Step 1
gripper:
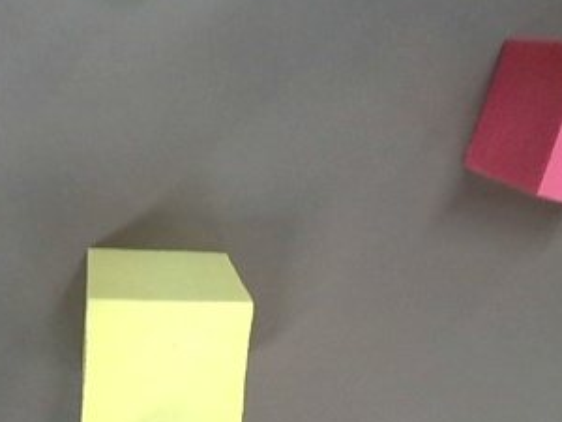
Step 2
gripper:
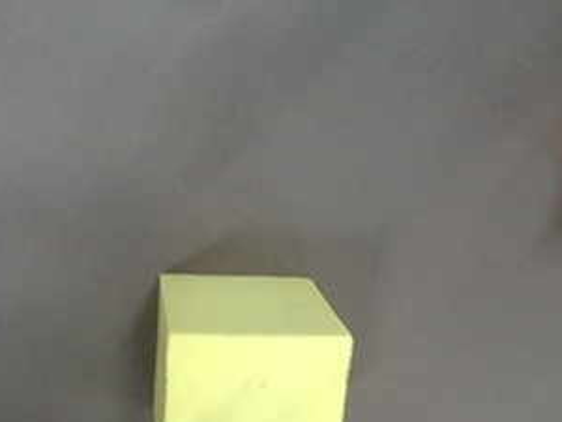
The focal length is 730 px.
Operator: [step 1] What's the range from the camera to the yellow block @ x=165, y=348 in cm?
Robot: 26.5
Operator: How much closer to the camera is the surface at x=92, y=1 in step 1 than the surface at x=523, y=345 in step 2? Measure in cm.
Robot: 4.5
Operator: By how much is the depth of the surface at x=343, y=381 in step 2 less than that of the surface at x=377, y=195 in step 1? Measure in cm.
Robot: 9.0
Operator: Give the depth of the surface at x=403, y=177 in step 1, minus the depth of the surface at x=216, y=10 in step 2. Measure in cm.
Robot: 6.9
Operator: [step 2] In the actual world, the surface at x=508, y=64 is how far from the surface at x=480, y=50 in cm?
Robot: 1.4
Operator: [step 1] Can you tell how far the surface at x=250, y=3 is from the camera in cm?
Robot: 30.2
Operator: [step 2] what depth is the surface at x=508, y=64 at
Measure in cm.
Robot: 29.9
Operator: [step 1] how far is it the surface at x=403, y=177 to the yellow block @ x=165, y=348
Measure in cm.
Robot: 13.9
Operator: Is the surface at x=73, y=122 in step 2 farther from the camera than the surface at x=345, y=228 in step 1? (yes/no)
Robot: no
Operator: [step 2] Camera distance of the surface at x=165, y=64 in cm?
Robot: 27.1
